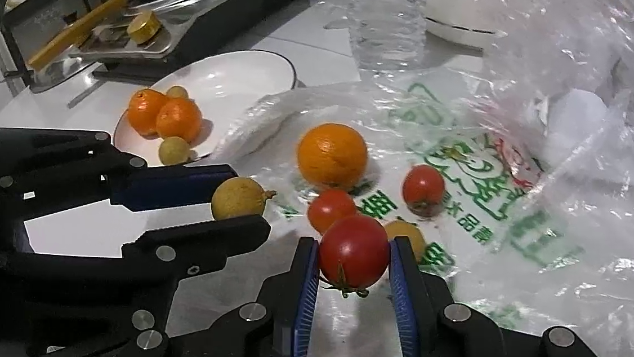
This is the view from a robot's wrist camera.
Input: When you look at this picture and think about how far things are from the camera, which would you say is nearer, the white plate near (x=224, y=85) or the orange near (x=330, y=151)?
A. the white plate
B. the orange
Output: B.
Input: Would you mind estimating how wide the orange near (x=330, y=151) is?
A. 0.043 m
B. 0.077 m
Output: A.
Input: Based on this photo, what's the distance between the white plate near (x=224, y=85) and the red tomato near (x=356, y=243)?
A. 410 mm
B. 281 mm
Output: B.
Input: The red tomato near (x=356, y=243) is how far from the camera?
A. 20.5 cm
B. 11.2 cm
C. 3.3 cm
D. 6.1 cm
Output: B.
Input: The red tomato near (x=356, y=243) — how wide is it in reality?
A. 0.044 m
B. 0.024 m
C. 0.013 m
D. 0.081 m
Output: B.
